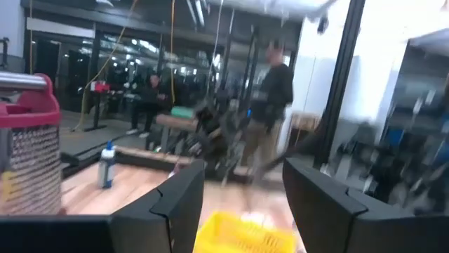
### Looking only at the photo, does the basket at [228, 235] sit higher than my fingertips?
no

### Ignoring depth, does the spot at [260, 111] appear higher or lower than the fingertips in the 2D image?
higher

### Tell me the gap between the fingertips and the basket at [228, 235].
369 mm

